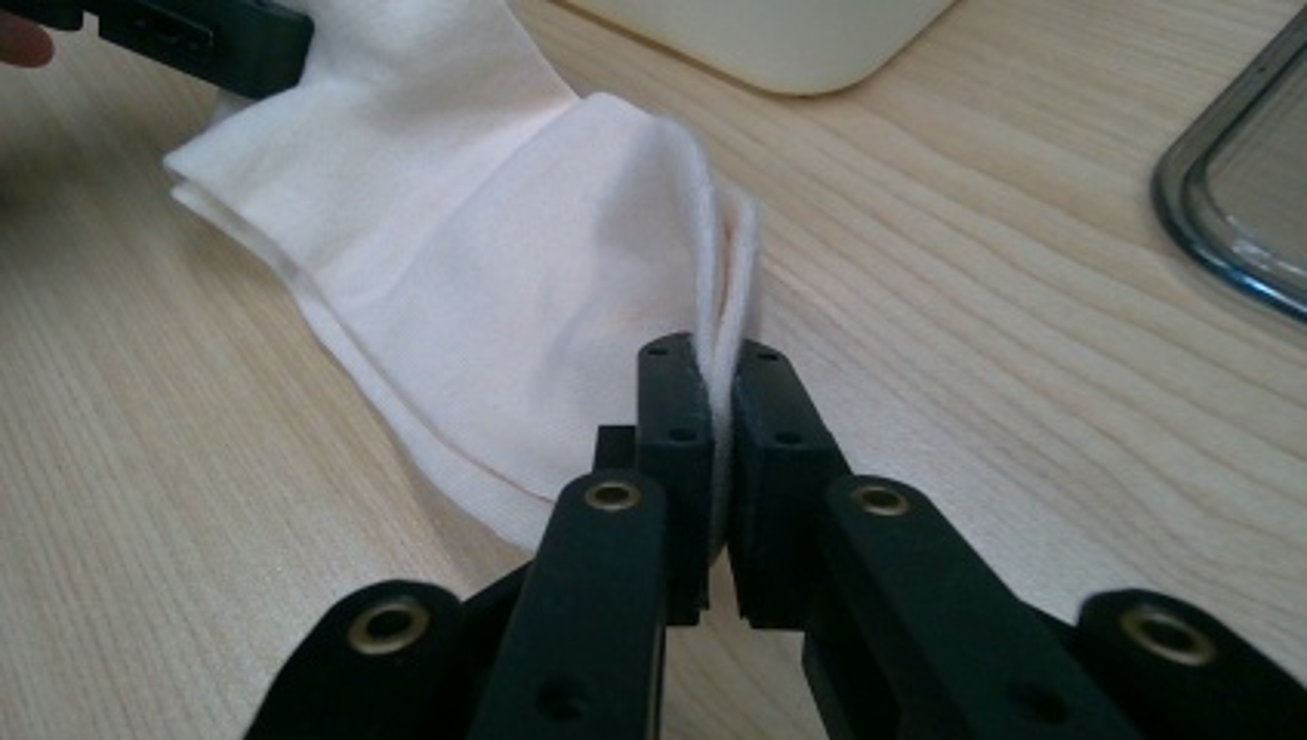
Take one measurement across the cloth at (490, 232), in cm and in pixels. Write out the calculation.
Real size ≈ 9.2 cm
Edge pixels: (344, 364), (631, 107)
Size in pixels = √((631 - 344)² + (364 - 107)²) = 385 px
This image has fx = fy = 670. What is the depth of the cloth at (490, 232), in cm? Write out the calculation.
Depth = focal length · real size / size in pixels = 670 · 9.2 / 385 = 16.0 cm
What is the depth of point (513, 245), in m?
0.150
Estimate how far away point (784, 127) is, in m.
0.176
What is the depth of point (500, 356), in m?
0.131
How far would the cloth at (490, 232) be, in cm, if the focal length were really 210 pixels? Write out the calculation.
Depth = focal length · real size / size in pixels = 210 · 9.2 / 385 = 5.0 cm
